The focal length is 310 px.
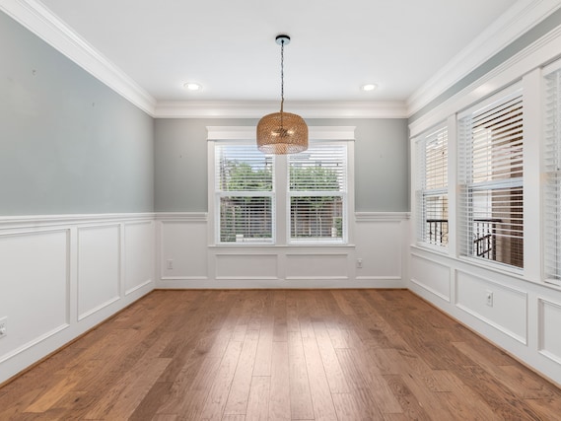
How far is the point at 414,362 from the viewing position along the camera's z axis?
230 centimetres

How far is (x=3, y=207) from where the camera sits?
2062 millimetres

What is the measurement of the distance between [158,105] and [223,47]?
6.16 feet

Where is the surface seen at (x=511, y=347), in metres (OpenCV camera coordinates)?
(1.78, 1.05, 2.41)

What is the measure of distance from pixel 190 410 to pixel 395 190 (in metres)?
3.72

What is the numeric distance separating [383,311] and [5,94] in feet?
12.3

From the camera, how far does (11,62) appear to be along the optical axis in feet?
6.94

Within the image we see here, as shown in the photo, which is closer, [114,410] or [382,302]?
[114,410]

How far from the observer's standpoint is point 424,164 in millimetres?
4093

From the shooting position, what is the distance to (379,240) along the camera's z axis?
4445 millimetres

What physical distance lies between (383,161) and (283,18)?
2587 millimetres

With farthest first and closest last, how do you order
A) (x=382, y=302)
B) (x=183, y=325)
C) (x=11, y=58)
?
1. (x=382, y=302)
2. (x=183, y=325)
3. (x=11, y=58)

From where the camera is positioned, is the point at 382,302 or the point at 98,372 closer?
the point at 98,372

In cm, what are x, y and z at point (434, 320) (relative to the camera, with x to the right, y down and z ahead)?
(156, 112, 318)

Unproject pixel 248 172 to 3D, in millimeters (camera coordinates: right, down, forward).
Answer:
(-445, -547, 4465)

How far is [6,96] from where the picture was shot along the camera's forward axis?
81.8 inches

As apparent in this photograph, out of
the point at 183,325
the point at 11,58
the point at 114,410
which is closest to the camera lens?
the point at 114,410

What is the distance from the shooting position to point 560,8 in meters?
2.00

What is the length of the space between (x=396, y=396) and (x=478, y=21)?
9.29ft

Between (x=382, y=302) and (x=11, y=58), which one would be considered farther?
(x=382, y=302)

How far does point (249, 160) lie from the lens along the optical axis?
176 inches

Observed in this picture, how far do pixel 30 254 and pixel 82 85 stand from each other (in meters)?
1.57

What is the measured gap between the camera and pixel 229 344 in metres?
2.63
